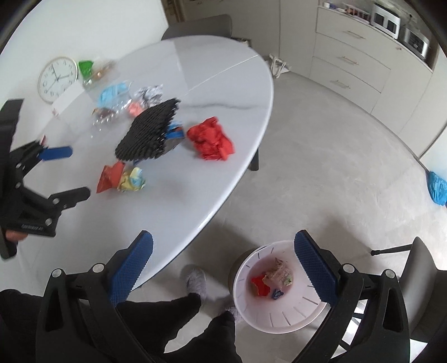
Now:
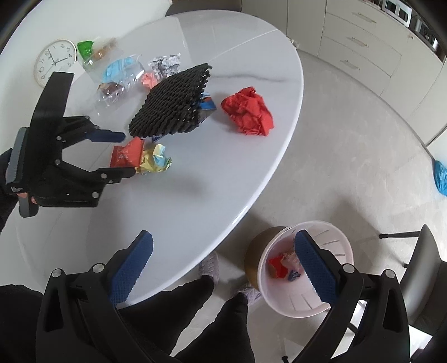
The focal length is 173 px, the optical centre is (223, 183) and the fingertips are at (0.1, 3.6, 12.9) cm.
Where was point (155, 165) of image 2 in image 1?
[133, 185]
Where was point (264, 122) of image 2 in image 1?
[222, 148]
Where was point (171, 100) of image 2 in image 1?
[146, 130]
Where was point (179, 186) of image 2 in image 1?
[151, 203]
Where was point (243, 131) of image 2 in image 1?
[204, 157]
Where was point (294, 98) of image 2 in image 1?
[258, 123]
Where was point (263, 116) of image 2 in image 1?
[222, 143]
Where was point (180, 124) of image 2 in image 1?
[149, 152]
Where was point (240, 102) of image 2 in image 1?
[200, 132]
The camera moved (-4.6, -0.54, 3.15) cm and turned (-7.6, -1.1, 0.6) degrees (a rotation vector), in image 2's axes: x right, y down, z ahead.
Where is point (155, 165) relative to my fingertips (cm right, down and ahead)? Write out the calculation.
In image 1: (133, 185)
Lens distortion: too large to triangulate
Depth: about 19.9 cm
Right of the camera: about -8.3 cm
Down from the camera: about -2.3 cm
Offset = (right, down, depth) - fingertips = (-8.3, -2.3, 19.9) - (0.1, 3.6, 12.9) = (-8.4, -5.9, 7.0) cm
Would closing now pinch that exact spot? no
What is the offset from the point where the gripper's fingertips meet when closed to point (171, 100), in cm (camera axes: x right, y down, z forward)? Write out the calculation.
In image 1: (146, 130)
Lens distortion: too large to triangulate
Depth: about 18.0 cm
Right of the camera: about -6.1 cm
Down from the camera: about -9.9 cm
Offset = (right, down, depth) - fingertips = (-6.1, -9.9, 18.0) - (0.1, 3.6, 12.9) = (-6.2, -13.5, 5.1) cm
Would closing now pinch that exact spot? no
